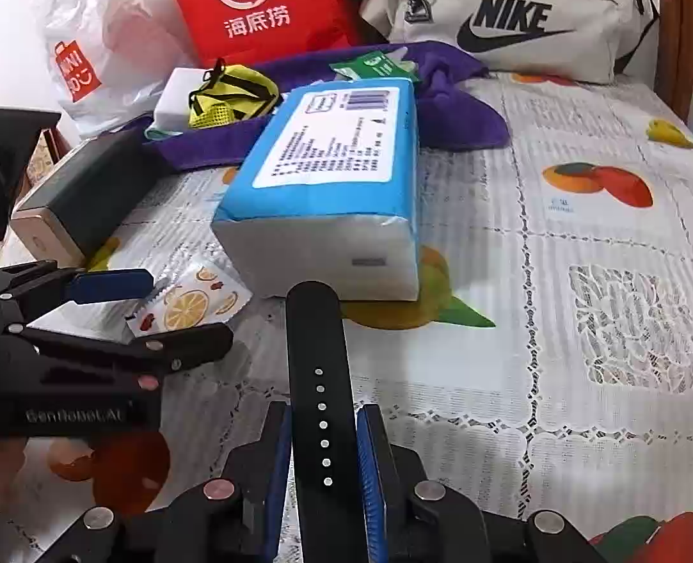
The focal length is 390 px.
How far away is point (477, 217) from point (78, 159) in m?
0.33

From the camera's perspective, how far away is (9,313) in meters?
0.12

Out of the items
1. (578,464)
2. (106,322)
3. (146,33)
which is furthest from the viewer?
(146,33)

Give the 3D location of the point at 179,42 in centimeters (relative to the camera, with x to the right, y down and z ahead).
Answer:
(-24.9, -37.6, 48.7)

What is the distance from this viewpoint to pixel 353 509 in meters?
0.10

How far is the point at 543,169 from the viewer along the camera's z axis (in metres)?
0.25

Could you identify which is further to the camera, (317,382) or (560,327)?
(560,327)

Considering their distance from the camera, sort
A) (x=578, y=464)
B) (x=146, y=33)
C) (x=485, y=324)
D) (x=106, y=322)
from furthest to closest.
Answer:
(x=146, y=33)
(x=106, y=322)
(x=485, y=324)
(x=578, y=464)

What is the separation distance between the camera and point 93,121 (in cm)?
51.7

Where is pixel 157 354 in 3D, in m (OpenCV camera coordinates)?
(-0.072, 0.027, 0.136)

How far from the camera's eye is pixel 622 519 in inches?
3.92

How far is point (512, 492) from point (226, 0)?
1.913ft

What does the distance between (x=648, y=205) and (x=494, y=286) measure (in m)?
0.15

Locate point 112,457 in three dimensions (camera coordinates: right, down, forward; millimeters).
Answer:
(-113, 83, 152)

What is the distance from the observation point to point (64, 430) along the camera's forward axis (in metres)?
0.10

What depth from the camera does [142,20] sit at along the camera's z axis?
42.8 centimetres

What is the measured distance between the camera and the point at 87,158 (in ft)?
0.90

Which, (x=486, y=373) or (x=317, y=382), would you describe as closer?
(x=317, y=382)

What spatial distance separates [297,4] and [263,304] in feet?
1.38

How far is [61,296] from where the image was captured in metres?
0.17

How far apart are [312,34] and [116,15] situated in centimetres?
28.3

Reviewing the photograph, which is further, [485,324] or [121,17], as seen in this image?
[121,17]

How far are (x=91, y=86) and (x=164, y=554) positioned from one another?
0.63 metres
